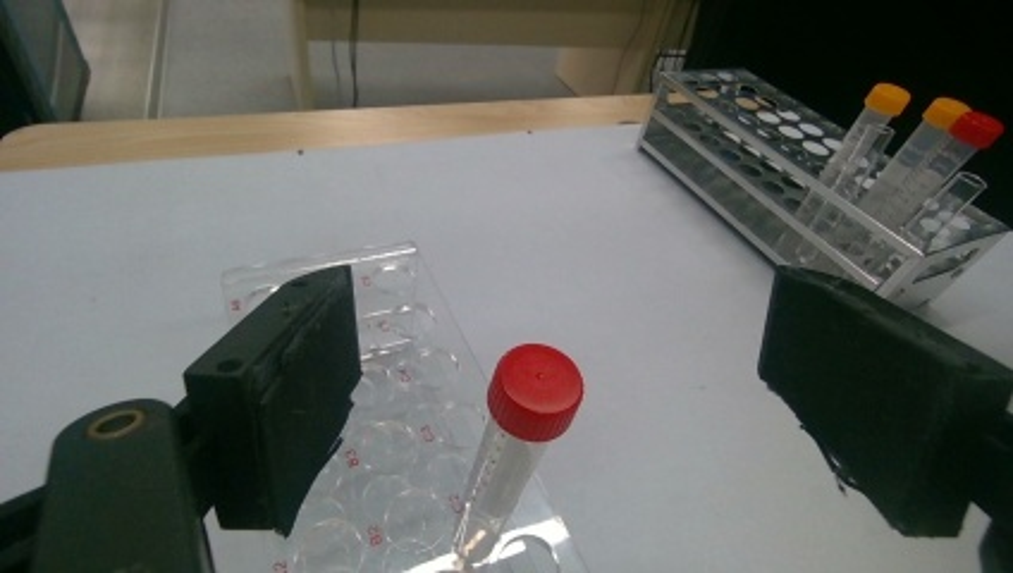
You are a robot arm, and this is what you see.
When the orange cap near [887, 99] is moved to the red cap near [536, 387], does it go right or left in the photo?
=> left
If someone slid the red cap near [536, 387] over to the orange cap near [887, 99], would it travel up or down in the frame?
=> up
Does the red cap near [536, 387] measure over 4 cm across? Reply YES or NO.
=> NO
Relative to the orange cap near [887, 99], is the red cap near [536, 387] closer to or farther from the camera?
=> closer
